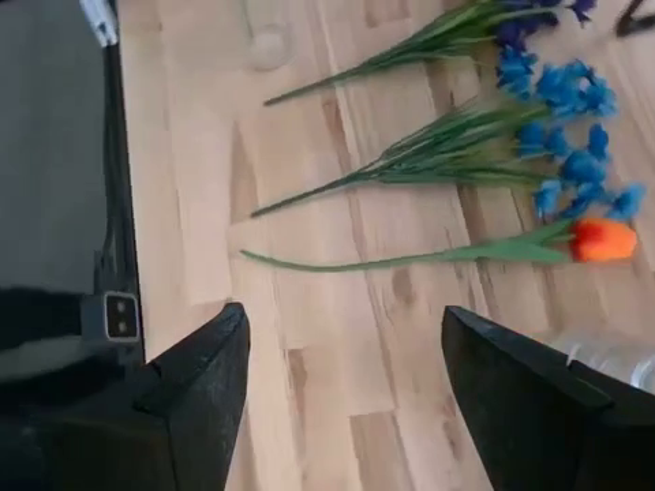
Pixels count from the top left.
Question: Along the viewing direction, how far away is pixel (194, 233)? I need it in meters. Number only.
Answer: 0.431

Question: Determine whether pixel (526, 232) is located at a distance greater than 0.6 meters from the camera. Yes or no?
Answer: No.

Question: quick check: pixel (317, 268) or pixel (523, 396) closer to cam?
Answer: pixel (523, 396)

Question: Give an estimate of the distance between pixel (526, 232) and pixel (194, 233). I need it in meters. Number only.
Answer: 0.305

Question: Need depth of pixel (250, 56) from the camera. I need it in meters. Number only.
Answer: 0.461

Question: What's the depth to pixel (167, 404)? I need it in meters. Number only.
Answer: 0.060

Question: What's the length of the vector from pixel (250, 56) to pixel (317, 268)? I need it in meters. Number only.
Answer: 0.238

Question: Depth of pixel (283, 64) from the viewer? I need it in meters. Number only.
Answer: 0.453

